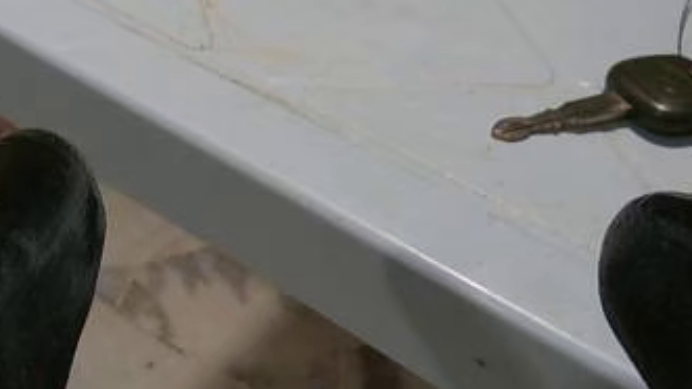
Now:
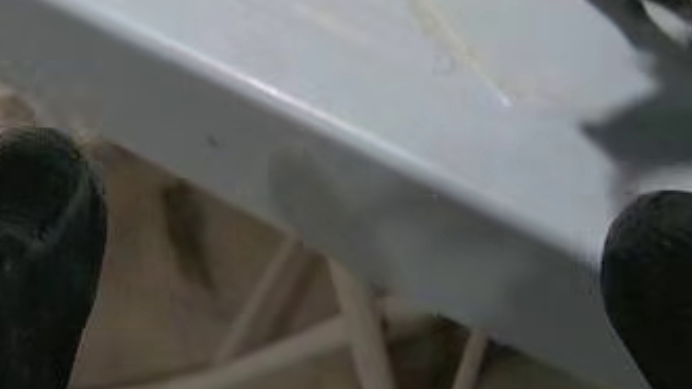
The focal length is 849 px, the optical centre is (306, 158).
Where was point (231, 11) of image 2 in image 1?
[505, 240]
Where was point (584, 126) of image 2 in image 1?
out of view
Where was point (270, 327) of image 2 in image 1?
out of view
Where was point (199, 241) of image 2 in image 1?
out of view
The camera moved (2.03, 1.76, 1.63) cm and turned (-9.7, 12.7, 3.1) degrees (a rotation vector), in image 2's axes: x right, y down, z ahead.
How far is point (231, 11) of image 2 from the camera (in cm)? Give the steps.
Match in image 1: (505, 240)
Lens distortion: small
Corrected for the turn = (505, 240) rotated by (9.7, -12.7, -3.1) degrees = (313, 90)
Parallax in x = 313 - 231 = 82 px
Pixels from centre = 313 - 306 = 7 px
Depth = (focal length * move right - pixels from centre * move ahead) / parallax = (849 * 2.03 - 7 * 1.63) / 82 = (1723.47 - 11.41) / 82 = 1712.06 / 82 = 20.9 cm
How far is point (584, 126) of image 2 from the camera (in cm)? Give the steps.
Match in image 1: out of view, so can't triangulate
Depth ~ 20.1 cm
